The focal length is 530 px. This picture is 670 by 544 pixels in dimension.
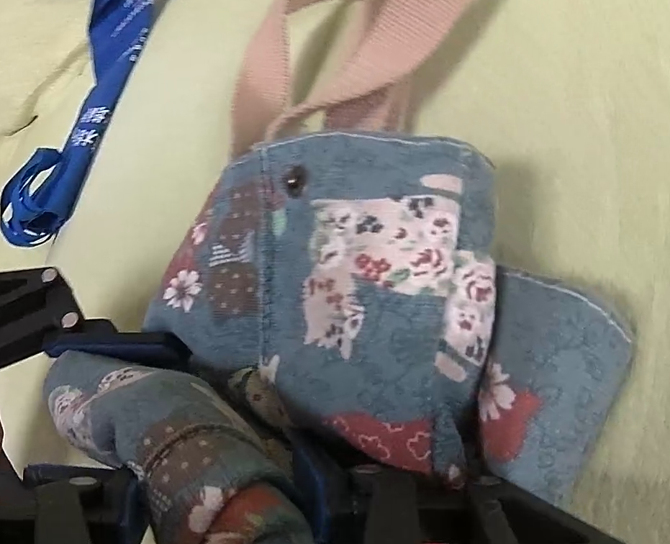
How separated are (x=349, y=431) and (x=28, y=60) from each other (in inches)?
36.97

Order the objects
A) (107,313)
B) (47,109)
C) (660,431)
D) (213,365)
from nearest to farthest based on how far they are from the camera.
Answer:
(660,431) → (213,365) → (107,313) → (47,109)

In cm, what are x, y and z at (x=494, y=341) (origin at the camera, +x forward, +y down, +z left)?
(13.2, 1.7, -4.1)

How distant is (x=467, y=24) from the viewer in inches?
8.45

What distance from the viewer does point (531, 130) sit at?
17.6cm

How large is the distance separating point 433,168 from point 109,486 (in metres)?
0.109

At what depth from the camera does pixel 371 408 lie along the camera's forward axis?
0.423 feet

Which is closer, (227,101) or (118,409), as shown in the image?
(118,409)

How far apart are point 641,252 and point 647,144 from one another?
3.6cm

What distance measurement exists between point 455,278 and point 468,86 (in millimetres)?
108

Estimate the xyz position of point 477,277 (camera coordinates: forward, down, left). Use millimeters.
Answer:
(131, 1, -35)

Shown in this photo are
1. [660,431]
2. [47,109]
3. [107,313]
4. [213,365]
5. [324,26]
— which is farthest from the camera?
[47,109]

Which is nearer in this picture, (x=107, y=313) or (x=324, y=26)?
(x=324, y=26)

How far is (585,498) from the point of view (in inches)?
4.86

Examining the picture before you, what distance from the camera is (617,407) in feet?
0.417

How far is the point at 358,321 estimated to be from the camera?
13.6cm

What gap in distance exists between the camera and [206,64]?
393 millimetres

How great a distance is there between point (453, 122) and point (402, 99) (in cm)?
2.7

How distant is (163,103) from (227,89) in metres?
0.108

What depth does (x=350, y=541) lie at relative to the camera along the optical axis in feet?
0.308

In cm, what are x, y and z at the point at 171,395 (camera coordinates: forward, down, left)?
(13.2, 3.2, 4.2)

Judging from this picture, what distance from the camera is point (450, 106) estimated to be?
20.6 cm

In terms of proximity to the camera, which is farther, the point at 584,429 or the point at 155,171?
the point at 155,171
